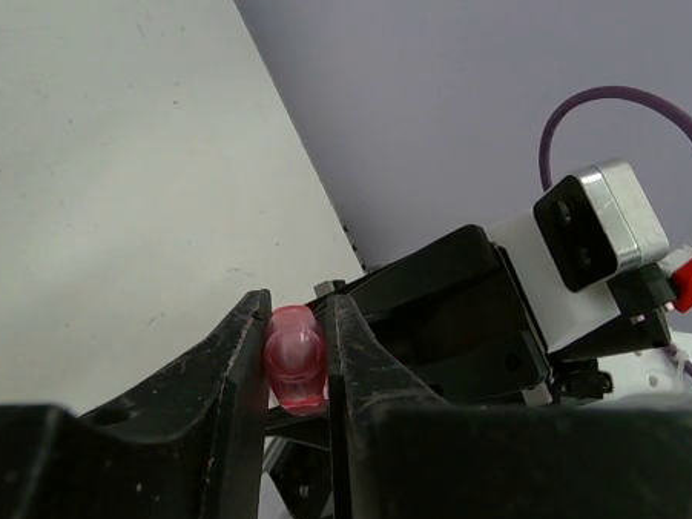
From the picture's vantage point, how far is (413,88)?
0.715 meters

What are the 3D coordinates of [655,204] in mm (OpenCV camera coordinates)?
(350, -62, 689)

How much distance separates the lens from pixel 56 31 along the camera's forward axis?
1.438ft

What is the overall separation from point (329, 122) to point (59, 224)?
433mm

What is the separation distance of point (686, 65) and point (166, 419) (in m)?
0.695

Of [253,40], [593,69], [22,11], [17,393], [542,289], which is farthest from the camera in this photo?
[253,40]

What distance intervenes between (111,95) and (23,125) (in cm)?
9.3

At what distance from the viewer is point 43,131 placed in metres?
0.407

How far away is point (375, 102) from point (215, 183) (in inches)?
10.43

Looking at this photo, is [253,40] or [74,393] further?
[253,40]

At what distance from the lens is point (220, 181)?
0.571 meters

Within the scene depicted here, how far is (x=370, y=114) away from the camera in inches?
29.33

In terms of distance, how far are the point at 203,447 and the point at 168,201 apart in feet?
1.517

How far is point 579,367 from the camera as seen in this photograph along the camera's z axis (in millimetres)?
360

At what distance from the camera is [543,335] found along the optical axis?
9.97 inches

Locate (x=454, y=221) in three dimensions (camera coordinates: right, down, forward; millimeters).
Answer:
(138, -48, 774)

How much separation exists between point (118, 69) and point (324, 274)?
0.319 metres

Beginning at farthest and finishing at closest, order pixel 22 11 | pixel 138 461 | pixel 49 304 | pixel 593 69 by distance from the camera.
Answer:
pixel 593 69 → pixel 22 11 → pixel 49 304 → pixel 138 461

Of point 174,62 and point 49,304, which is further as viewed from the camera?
point 174,62

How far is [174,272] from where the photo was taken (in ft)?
1.591

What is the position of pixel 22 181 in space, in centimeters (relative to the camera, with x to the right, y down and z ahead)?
(-21.3, -5.1, 38.3)

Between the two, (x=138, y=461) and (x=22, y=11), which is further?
(x=22, y=11)

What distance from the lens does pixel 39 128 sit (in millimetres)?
405
